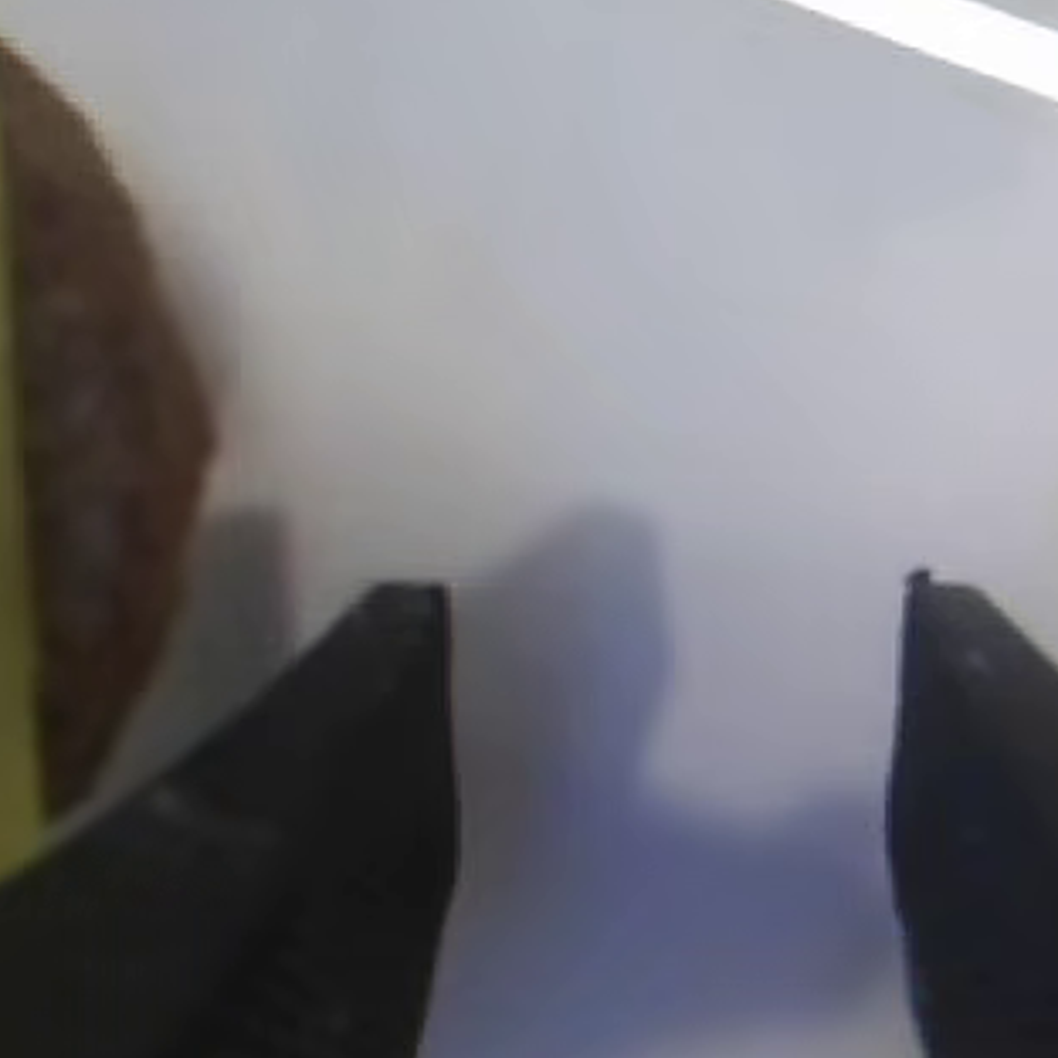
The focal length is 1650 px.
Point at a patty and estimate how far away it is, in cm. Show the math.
Position in the image: (113, 405)
Endpoints: (23, 422), (209, 406)
Apparent span = sqrt((209 - 23)**2 + (422 - 406)**2) = 187 px
True span ~ 1.5 cm
Depth = focal length * true span / apparent span = 1650 * 1.5 / 187 = 13.2 cm
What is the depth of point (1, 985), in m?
0.066
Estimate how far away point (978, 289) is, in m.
0.179
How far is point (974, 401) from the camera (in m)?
0.180
